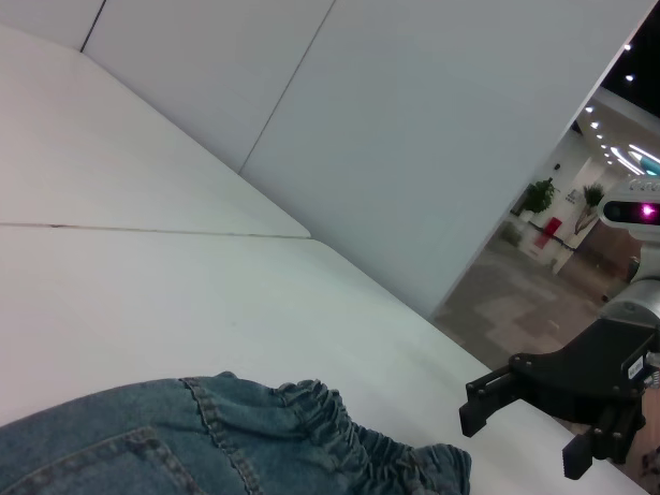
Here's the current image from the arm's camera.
Which sits further from the lens, point column 215, row 344 or the waistband seen at column 338, row 424?
A: point column 215, row 344
B: the waistband seen at column 338, row 424
Answer:
A
What's the as-the-crow-flies distance from point column 213, row 411 to the waistband seen at column 338, row 424?
A: 102.5 centimetres
B: 9.9 centimetres
C: 47.1 centimetres
D: 21.6 centimetres
Answer:
B
Along the viewing direction, how far away is point column 218, row 408?
A: 36.1 centimetres
B: 24.1 centimetres
C: 16.1 centimetres
Answer:
A
depth of point column 330, row 130
A: 96.4 centimetres
B: 46.1 centimetres
C: 139.5 centimetres
D: 66.7 centimetres
Answer:
A
whats closer to the camera point column 258, row 52 or point column 475, row 43
A: point column 475, row 43
B: point column 258, row 52
Answer:
A
distance camera point column 222, row 60
A: 104.2 centimetres
B: 183.3 centimetres
C: 322.5 centimetres
D: 567.2 centimetres
Answer:
A
